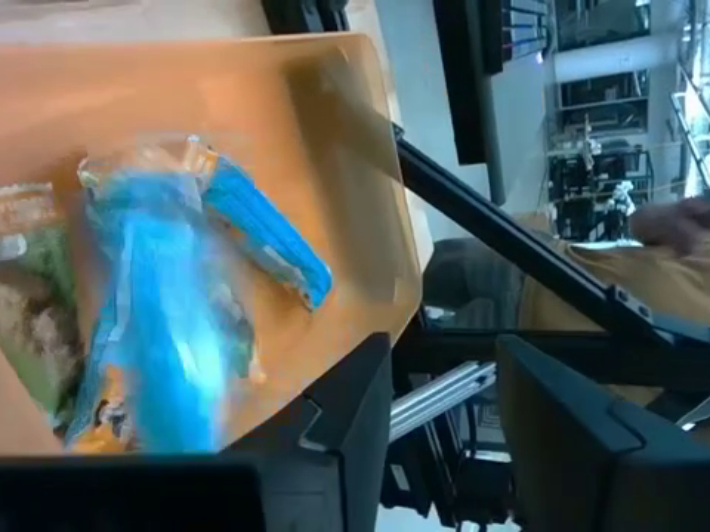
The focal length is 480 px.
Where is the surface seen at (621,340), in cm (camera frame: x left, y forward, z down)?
(-20.1, 34.2, 5.6)

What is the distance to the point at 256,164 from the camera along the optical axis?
270mm

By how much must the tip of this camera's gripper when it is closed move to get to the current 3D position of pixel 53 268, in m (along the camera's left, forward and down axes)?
(0.121, 0.062, -0.019)

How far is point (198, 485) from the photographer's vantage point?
0.036 m

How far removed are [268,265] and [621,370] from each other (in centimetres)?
27.3

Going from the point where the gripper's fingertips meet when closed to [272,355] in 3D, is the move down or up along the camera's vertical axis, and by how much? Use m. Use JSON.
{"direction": "down", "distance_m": 0.031}

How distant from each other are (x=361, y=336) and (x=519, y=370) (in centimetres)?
23.7

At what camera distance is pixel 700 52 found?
306.0 cm

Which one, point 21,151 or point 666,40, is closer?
point 21,151

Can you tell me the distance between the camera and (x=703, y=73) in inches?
120.47

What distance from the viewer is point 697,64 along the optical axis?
308.0cm

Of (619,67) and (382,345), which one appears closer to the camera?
(382,345)

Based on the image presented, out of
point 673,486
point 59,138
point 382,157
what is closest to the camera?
point 673,486

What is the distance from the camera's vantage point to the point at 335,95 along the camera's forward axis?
308 millimetres

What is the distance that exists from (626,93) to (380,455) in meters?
4.078

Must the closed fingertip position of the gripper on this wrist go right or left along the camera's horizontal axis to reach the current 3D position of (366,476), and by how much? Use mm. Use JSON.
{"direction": "left", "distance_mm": 19}

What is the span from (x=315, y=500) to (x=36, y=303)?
15.6 centimetres

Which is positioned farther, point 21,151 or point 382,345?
point 21,151

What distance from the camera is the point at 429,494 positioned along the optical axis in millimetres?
556

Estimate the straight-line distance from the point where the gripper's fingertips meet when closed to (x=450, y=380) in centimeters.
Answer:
31.3

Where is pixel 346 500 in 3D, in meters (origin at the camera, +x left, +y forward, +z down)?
(0.001, 0.060, 0.030)

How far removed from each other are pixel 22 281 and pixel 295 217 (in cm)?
15.8

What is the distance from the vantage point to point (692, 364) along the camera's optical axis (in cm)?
31.6

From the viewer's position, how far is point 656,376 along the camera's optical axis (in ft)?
1.088

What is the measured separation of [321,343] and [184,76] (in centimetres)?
16.9

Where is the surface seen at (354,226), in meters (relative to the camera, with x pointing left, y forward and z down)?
(0.000, 0.345, -0.028)

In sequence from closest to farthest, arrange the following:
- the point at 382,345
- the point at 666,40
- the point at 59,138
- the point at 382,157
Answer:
the point at 382,345, the point at 59,138, the point at 382,157, the point at 666,40
